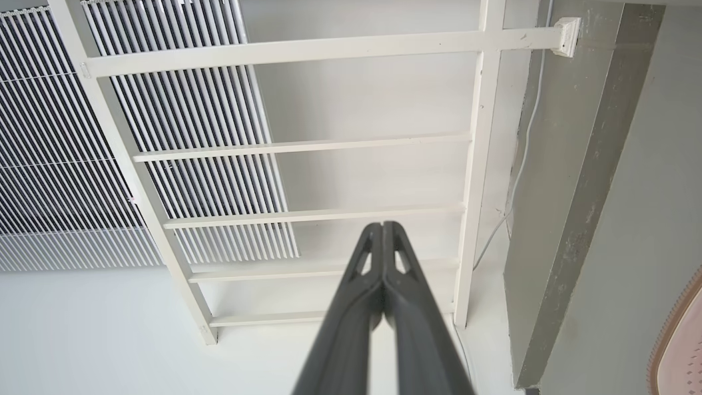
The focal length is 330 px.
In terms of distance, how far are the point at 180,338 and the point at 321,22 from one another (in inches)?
43.87

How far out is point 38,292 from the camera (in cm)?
124.6

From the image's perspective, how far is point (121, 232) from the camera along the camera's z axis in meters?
1.151

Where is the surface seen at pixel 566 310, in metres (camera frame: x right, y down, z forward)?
(0.559, 0.292, 0.800)

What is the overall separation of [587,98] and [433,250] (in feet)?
2.224

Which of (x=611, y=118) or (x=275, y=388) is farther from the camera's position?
(x=275, y=388)

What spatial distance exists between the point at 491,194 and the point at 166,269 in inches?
47.10

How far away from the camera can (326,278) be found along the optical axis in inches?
45.39

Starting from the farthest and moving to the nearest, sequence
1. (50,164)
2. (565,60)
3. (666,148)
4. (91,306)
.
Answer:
(91,306) → (50,164) → (565,60) → (666,148)

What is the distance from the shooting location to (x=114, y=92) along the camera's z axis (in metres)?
0.736

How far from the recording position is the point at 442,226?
3.592 ft

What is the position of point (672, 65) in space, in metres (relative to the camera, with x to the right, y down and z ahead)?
(0.504, -0.208, 0.468)

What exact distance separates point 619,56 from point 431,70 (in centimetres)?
45.5

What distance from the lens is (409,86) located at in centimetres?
91.6

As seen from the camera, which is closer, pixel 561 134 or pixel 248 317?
pixel 561 134

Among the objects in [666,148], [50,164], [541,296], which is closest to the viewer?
[666,148]

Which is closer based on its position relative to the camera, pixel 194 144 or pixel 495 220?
pixel 194 144

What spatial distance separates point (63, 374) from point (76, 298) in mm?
263

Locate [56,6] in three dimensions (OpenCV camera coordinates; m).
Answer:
(-0.556, -0.362, 0.628)

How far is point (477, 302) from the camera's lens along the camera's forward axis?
105.1 cm

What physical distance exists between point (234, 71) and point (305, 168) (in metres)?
0.364

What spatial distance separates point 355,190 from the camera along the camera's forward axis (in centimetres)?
108.8

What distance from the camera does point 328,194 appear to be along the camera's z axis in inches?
43.28
